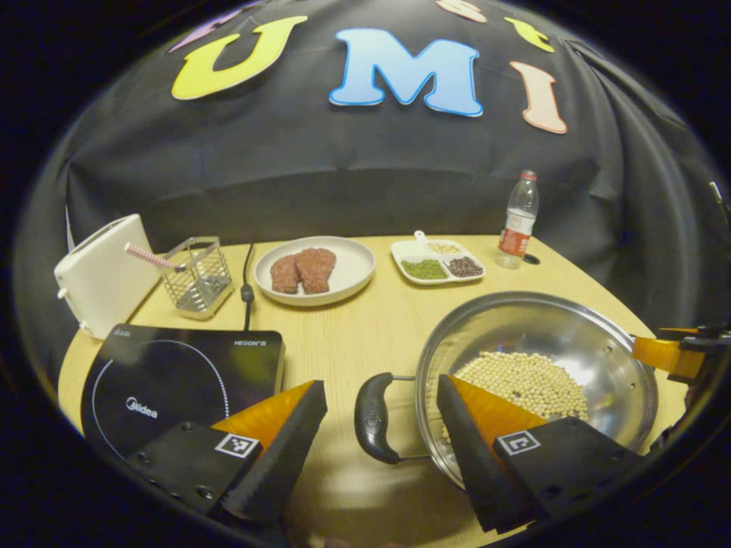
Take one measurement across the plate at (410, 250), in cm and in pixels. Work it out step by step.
Real size ≈ 18.3 cm
Opposite edges: (390, 249), (483, 276)
Size in pixels = √((483 − 390)² + (276 − 249)²) = 97 px
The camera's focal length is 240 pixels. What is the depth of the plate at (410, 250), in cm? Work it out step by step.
Depth = focal length × real size ÷ size in pixels = 240 × 18.3 ÷ 97 = 45.3 cm
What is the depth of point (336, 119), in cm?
40.3
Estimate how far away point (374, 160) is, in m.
0.470
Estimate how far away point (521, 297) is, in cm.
24.1
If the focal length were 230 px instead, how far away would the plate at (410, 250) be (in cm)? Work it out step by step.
Depth = focal length × real size ÷ size in pixels = 230 × 18.3 ÷ 97 = 43.4 cm
